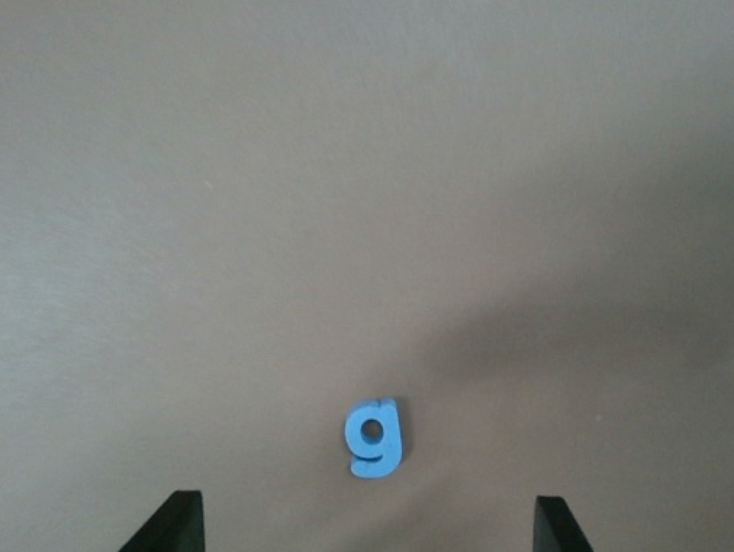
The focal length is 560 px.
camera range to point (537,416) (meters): 0.25
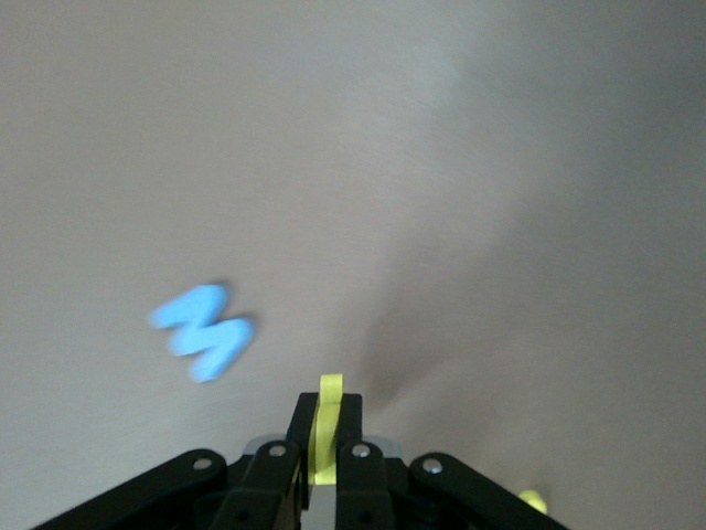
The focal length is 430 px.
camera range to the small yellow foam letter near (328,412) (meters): 0.15
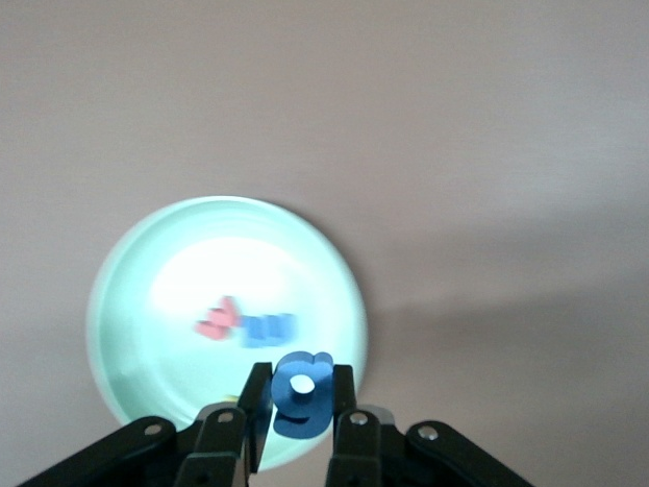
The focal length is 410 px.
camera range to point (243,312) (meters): 0.31
